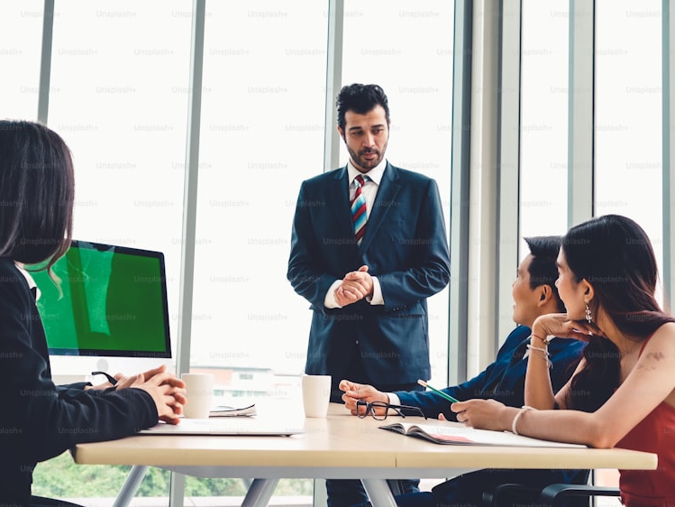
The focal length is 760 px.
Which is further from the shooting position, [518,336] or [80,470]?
[80,470]

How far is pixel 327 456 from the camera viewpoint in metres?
1.16

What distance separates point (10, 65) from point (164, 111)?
786 mm

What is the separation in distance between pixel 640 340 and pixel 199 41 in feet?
9.58

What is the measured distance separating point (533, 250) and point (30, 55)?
2787mm

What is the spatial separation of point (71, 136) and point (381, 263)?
1.79m

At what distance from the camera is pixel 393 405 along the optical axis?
79.5 inches

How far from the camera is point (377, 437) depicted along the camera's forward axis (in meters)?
1.43

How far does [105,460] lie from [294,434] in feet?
1.35

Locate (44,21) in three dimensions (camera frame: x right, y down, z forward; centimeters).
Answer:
(-147, -117, 373)

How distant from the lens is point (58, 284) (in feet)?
6.42

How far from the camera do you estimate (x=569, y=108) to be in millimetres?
3398

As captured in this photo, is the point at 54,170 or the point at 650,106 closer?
the point at 54,170

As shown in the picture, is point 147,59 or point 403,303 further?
point 147,59

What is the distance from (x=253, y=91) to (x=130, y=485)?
7.78 ft

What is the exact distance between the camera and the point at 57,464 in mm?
3594

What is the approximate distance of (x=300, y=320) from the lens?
3.97 metres

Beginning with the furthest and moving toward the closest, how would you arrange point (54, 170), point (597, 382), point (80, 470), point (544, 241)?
point (80, 470)
point (544, 241)
point (597, 382)
point (54, 170)

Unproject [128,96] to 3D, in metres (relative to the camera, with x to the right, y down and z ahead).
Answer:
(-1.07, -0.80, 3.81)

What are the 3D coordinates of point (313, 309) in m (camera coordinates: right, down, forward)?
(-0.10, 0.22, 2.96)

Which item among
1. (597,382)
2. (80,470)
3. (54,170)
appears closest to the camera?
(54,170)

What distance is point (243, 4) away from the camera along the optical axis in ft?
13.4

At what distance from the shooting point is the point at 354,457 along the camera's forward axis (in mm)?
1170
